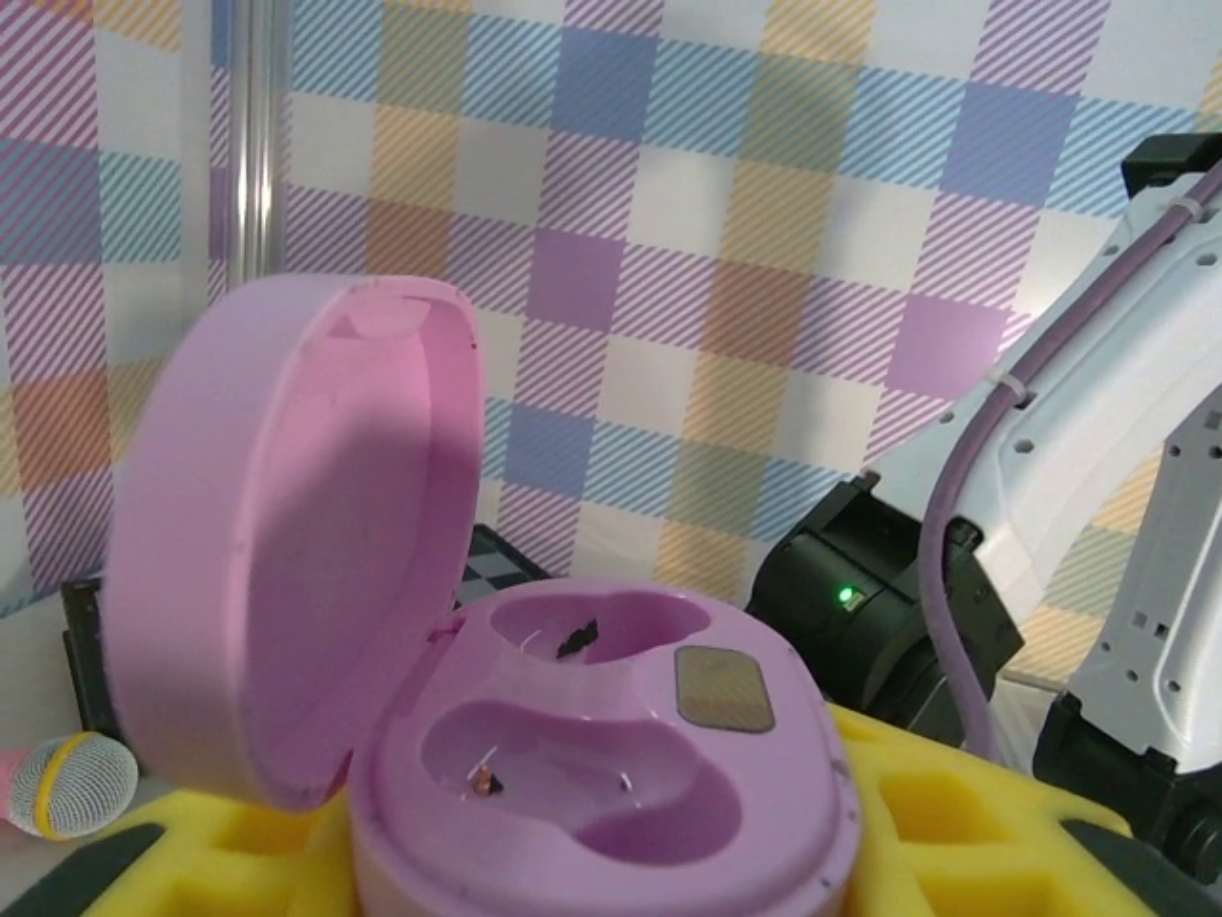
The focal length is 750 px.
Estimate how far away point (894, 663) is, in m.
0.238
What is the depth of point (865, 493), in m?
0.282
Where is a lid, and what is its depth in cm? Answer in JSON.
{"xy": [294, 507], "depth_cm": 6.5}
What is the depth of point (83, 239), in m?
0.594
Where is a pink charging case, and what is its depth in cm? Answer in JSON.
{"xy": [655, 772], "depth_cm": 6.3}
